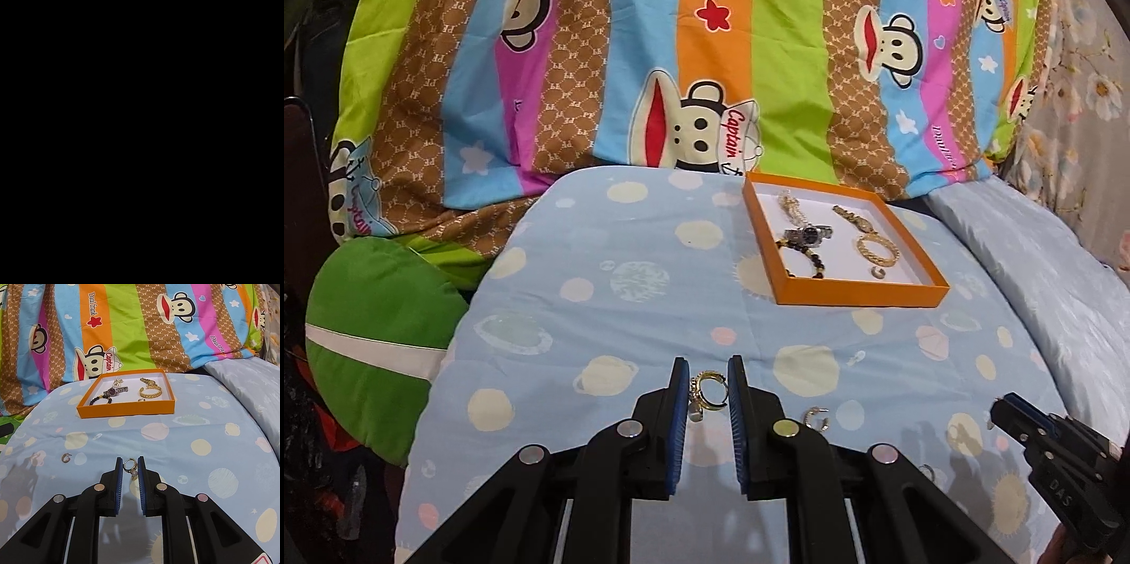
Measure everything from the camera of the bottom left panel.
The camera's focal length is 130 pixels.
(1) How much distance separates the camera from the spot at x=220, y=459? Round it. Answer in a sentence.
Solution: The distance between the lens and the spot at x=220, y=459 is 0.17 m.
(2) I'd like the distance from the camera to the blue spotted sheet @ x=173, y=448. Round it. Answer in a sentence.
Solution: The estimated depth of the blue spotted sheet @ x=173, y=448 from the camera is 0.20 m.
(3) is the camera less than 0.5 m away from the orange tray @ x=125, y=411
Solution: yes
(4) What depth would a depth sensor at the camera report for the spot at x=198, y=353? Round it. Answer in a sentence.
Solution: In this image, the depth of the spot at x=198, y=353 is roughly 0.43 m.
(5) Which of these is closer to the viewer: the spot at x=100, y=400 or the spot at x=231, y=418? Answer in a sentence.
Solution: In the comparison between the spot at x=100, y=400 and the spot at x=231, y=418, the closer to the camera is the spot at x=231, y=418.
